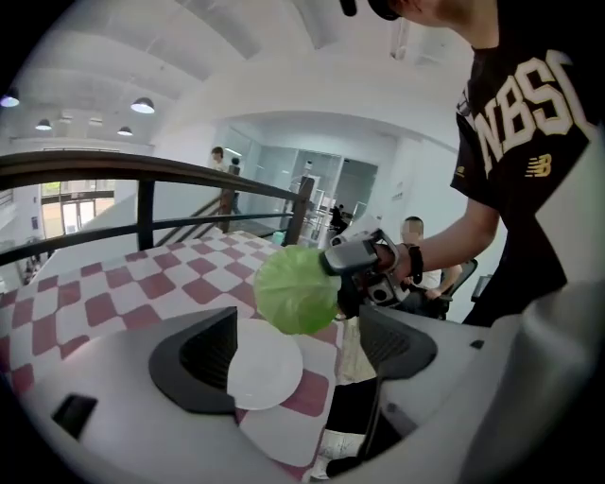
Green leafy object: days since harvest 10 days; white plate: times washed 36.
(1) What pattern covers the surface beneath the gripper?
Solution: The surface is covered with a red and white checkered pattern.
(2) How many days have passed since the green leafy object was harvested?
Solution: 10 days
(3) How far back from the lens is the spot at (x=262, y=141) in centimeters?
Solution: 366 cm.
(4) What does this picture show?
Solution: A person in a black jersey holds a green, cabbage-like object with a hand-worn gripper device near a white plate on a checkered table.
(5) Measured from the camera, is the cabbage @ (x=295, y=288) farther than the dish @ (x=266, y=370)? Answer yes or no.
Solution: No.
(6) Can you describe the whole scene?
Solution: A wide-angle view looks past two dark gripper fingers at a checkered table with a white plate, above which a green, cabbage-like object is being held. A person in a black jersey with white lettering stands on the right, wearing a gripper device on the hand. Behind them are a dark railing, glass-walled rooms, a few other people and a white ceiling with hanging lamps.
